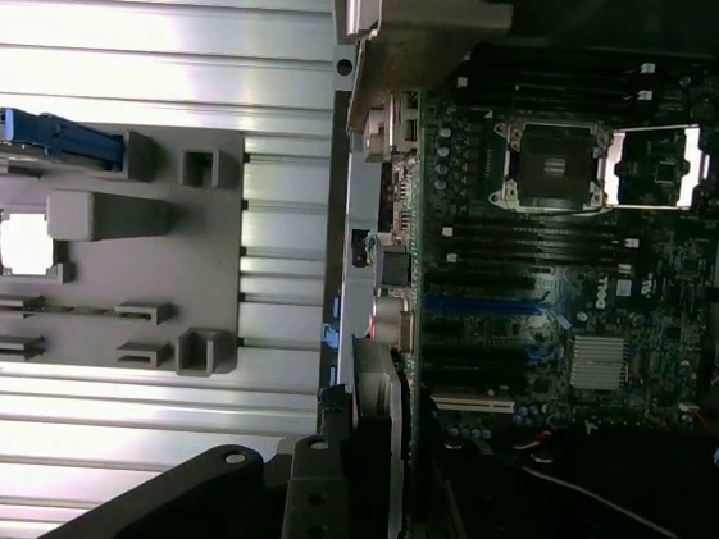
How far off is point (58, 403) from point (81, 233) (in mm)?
239

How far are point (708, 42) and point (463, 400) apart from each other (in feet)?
1.070

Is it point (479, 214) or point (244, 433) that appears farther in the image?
point (244, 433)

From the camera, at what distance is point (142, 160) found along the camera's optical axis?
1.309 ft

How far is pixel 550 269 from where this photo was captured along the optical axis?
41.5 centimetres

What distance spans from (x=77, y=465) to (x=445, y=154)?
421 millimetres

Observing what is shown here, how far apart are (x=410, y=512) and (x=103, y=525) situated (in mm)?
68

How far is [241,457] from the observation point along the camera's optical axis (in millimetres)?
101

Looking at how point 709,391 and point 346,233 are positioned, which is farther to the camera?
point 709,391

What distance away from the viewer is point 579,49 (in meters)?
0.396

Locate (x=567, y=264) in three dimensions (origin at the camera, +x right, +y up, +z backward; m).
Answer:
(0.170, 0.004, -0.415)

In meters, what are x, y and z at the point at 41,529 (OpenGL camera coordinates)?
(-0.291, -0.238, -0.455)

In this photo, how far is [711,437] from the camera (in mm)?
430

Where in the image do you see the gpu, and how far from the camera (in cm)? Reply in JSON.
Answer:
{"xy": [373, 380], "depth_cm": 13.3}

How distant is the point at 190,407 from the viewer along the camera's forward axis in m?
0.443

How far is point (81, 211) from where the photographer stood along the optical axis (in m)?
0.281

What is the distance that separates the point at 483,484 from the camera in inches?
3.68
